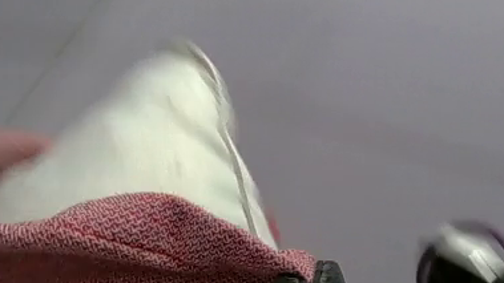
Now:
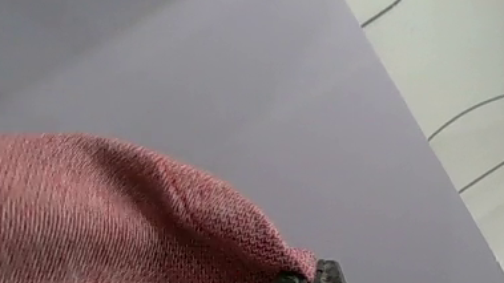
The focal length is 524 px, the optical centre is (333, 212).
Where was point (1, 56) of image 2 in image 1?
out of view
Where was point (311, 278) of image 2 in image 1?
on the gripper
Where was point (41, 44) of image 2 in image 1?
out of view
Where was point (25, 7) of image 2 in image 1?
out of view
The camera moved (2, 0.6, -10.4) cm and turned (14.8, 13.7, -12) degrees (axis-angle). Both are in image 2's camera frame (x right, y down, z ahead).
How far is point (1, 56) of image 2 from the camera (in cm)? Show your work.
In image 1: out of view, so can't triangulate
Depth ≈ 73.3 cm
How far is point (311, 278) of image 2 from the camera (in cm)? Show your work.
In image 1: it moves with the camera, so can't triangulate
Depth ≈ 12.7 cm
